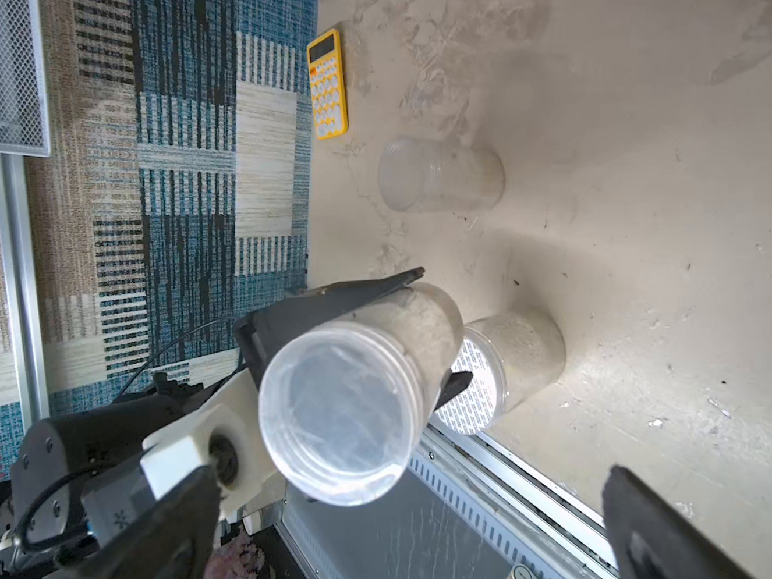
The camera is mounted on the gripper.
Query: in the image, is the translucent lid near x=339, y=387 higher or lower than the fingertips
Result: higher
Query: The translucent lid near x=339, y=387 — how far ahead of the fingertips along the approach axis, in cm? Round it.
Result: 3 centimetres
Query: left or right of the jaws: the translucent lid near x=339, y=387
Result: left
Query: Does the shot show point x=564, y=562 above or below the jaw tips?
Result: below
